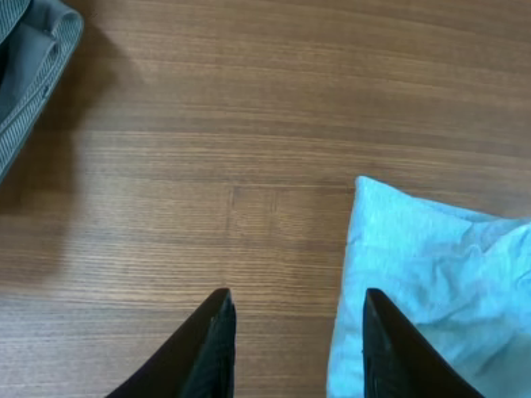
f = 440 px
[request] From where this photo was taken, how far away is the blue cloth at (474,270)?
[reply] Roughly 13.5 inches.
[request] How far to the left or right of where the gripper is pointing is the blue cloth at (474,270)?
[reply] Right: 5.3 inches.
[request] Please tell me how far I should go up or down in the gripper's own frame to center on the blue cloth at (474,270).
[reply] Down: 6.3 inches.
